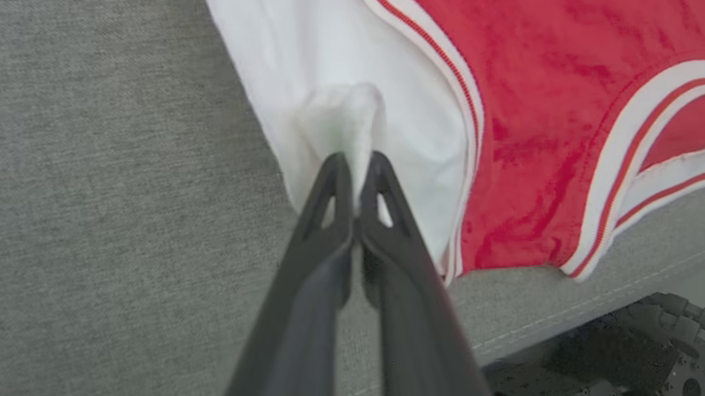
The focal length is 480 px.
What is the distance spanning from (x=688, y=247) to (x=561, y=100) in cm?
11.8

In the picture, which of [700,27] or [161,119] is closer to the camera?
[161,119]

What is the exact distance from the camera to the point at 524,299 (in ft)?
0.67

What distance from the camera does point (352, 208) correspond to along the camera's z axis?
0.283 ft

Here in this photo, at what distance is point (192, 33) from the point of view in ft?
0.48

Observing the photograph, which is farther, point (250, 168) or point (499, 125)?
point (499, 125)

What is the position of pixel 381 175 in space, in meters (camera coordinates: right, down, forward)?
(0.005, -0.005, 0.093)

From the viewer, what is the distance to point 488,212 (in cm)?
18.7

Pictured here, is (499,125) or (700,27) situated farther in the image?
(700,27)

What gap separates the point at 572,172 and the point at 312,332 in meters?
0.17

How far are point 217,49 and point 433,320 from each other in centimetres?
11.9

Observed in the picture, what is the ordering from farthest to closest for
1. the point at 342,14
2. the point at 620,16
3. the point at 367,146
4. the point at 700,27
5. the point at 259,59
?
the point at 700,27
the point at 620,16
the point at 342,14
the point at 259,59
the point at 367,146

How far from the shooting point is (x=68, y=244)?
0.14m

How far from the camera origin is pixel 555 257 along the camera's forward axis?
0.19 m

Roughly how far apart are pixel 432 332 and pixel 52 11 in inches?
5.58

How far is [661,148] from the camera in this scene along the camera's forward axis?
21.6cm

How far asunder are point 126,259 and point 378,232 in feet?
0.33

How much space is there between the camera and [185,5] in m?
0.15

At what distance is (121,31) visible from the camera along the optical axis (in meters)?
0.14

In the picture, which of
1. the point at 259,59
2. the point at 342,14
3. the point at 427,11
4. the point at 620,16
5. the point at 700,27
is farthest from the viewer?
the point at 700,27

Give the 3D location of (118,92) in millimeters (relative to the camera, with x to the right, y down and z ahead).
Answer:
(-72, -32, 141)

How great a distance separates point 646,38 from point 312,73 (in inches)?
6.67

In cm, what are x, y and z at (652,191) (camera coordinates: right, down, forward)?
(13.7, -0.3, 22.0)
